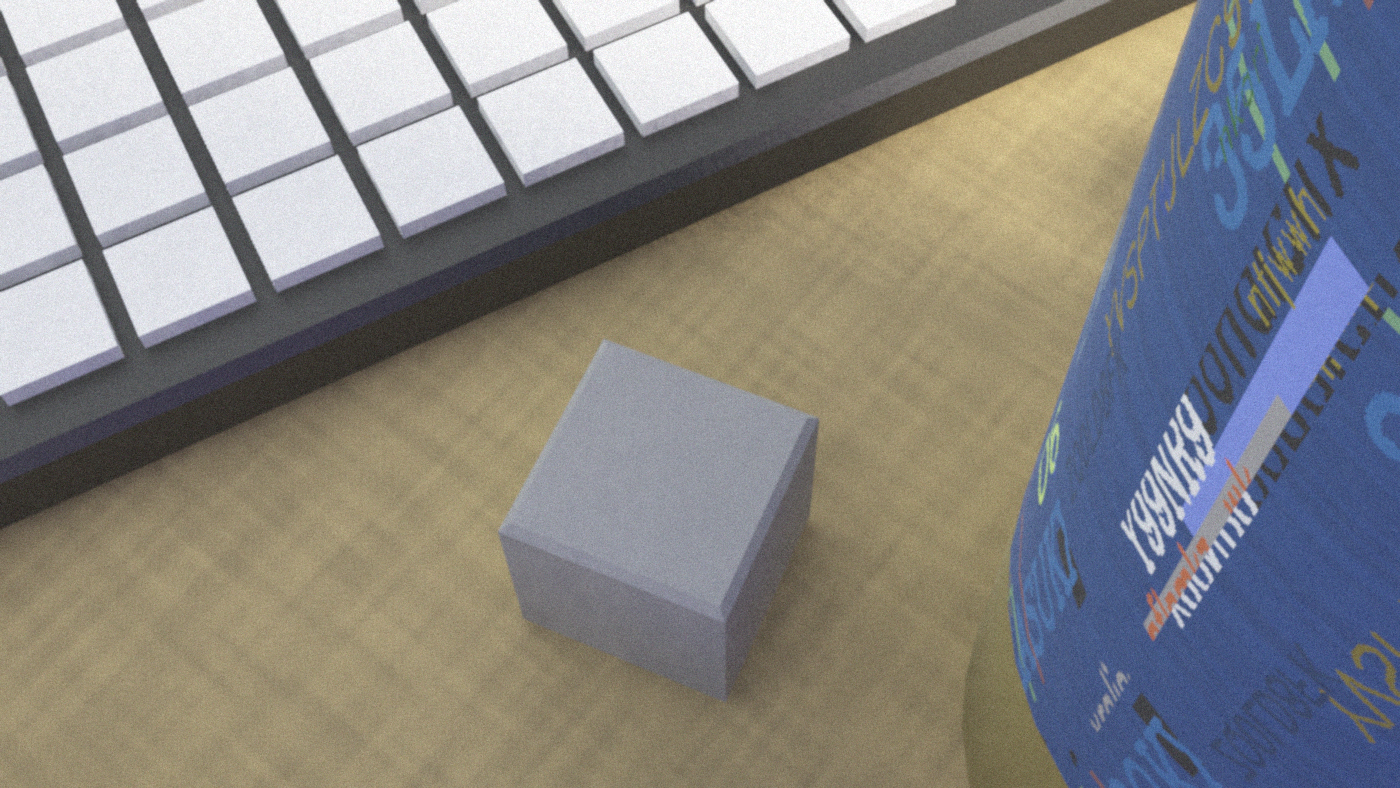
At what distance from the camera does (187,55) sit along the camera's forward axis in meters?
0.24

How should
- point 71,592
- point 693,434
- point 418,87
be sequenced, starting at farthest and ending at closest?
point 418,87
point 71,592
point 693,434

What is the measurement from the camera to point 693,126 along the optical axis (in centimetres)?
23.7

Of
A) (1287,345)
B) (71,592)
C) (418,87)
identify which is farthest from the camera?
(418,87)

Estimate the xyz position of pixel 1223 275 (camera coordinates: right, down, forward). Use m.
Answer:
(0.032, -0.007, 0.099)

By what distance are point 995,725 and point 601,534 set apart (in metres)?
0.05

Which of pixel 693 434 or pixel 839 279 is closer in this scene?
pixel 693 434

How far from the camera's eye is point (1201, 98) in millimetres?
100

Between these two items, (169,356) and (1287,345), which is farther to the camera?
(169,356)

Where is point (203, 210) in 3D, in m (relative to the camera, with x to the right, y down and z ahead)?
(-0.070, -0.026, 0.227)

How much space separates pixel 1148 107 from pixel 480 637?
13.4cm

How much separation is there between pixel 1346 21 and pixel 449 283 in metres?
0.16

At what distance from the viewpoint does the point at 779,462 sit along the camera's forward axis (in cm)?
19.2

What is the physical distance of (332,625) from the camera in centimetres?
21.3

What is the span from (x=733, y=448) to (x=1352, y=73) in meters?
0.12

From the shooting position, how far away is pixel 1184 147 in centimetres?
10.4

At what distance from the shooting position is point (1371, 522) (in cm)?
9.4

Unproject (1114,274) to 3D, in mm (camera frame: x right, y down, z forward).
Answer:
(32, -9, 126)

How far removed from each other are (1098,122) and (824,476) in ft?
0.25

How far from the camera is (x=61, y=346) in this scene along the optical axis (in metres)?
0.22

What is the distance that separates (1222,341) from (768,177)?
147mm

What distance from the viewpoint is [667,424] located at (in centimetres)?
19.4

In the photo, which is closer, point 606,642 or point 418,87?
point 606,642
